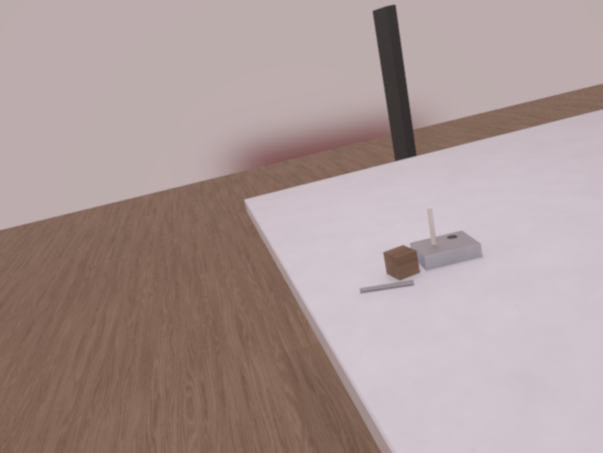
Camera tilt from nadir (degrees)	73
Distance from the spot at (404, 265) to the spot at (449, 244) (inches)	3
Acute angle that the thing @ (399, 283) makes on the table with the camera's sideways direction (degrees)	4
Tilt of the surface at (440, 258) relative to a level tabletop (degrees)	90
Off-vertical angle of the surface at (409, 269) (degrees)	0
